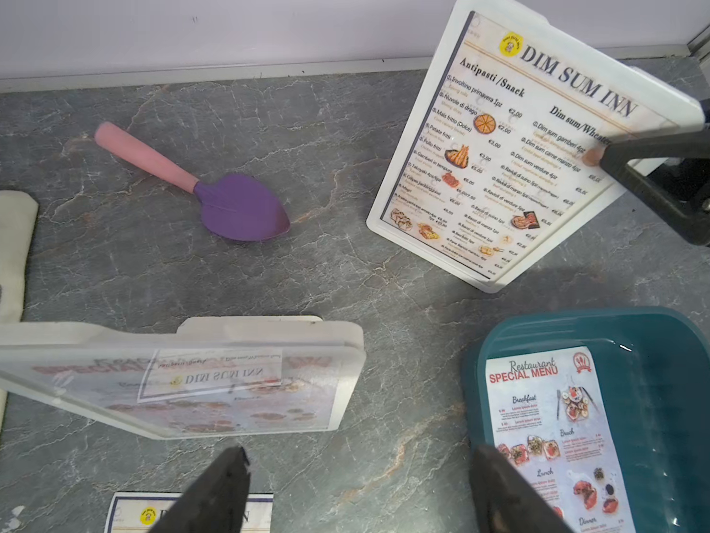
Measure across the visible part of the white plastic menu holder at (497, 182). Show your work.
True span ~ 21.7 cm
Edge pixels: (462, 278), (589, 46)
Span in pixels = sqrt((589 - 462)**2 + (278 - 46)**2) = 264 px
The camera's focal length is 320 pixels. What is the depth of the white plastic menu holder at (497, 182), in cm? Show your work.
Distance = focal length * true span / span in pixels = 320 * 21.7 / 264 = 26.3 cm
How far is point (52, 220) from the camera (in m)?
0.338
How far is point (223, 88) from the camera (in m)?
0.401
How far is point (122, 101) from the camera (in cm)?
38.1
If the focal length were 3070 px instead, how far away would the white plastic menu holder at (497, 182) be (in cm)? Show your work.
Distance = focal length * true span / span in pixels = 3070 * 21.7 / 264 = 252.3 cm
